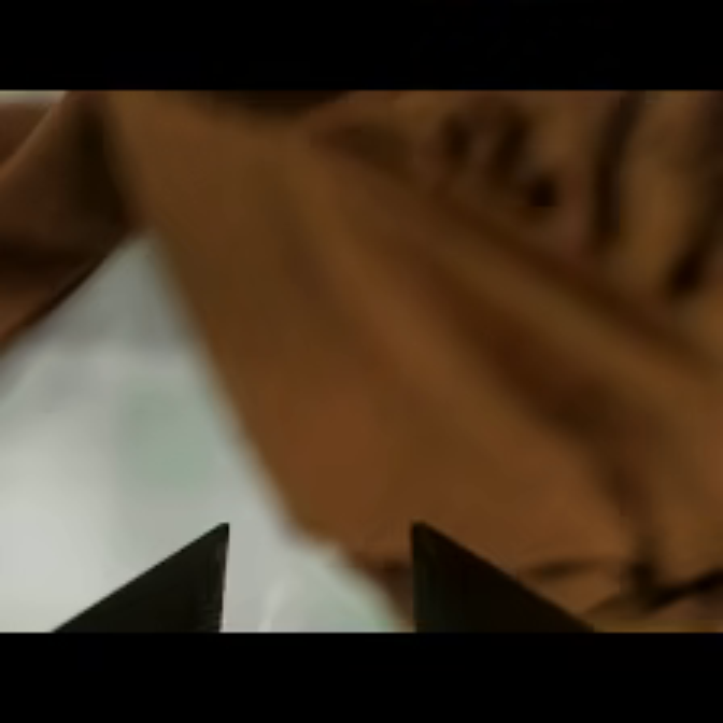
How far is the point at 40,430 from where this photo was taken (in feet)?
0.959

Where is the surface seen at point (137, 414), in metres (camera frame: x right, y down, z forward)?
(-0.071, 0.005, 0.296)

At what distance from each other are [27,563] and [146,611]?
0.578 feet

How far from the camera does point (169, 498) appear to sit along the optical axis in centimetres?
29.7

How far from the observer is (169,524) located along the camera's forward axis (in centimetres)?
29.7

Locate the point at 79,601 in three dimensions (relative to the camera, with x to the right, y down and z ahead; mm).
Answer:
(-93, 79, 293)

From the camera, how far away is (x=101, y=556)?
0.293 metres

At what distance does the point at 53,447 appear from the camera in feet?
0.961

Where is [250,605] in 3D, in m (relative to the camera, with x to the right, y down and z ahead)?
(-0.026, 0.083, 0.300)

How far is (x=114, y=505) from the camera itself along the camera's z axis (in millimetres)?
295

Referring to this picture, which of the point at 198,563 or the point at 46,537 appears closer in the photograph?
the point at 198,563

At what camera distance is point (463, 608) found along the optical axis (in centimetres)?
15.3

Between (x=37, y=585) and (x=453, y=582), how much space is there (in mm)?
194

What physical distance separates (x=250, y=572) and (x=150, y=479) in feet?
0.182

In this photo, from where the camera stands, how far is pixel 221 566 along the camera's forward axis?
0.177 metres

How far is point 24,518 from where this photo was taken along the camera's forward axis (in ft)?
0.953

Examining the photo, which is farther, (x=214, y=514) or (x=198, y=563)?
(x=214, y=514)

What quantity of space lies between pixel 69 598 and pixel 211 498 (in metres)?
0.067

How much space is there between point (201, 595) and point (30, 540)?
6.24 inches

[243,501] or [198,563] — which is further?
[243,501]

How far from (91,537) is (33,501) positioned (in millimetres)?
26
